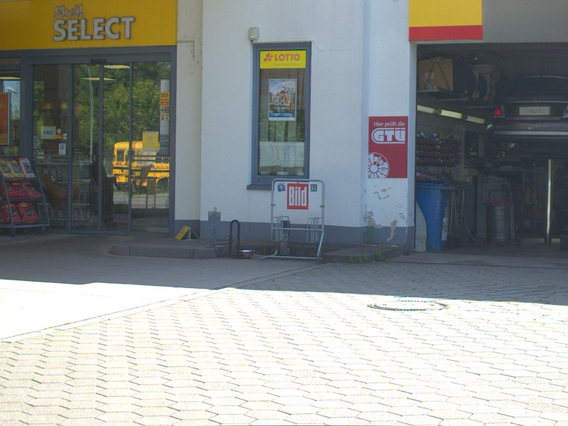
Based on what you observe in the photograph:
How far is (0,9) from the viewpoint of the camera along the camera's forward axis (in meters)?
20.4

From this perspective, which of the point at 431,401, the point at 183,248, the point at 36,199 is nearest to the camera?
the point at 431,401

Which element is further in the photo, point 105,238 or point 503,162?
point 503,162

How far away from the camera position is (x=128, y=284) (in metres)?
12.6

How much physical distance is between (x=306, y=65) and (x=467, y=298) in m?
7.79

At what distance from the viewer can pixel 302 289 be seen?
12.2m

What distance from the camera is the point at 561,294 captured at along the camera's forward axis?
12.0m

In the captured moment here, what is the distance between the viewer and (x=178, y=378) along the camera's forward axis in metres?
7.41

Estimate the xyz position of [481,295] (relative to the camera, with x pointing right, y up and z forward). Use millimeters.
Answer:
(1934, -798, 11870)

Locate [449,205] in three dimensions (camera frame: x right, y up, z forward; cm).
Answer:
(250, 11, 1843)

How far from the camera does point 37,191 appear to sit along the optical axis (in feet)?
65.8

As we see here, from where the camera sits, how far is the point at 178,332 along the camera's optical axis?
936 centimetres

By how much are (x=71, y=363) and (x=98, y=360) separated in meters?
0.18

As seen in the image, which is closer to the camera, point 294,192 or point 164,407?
point 164,407

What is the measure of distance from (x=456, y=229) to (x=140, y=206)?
765 centimetres

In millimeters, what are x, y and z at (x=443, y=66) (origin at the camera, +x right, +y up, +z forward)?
(2509, 2297, 19136)

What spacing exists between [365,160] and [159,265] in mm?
4447

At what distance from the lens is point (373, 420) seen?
6407 millimetres

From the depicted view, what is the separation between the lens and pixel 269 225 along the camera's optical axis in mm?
18362

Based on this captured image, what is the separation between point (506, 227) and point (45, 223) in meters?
7.63

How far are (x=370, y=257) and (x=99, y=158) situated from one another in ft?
29.5

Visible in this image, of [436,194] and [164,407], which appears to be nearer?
[164,407]

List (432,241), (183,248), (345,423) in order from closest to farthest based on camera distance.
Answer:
(345,423) < (183,248) < (432,241)
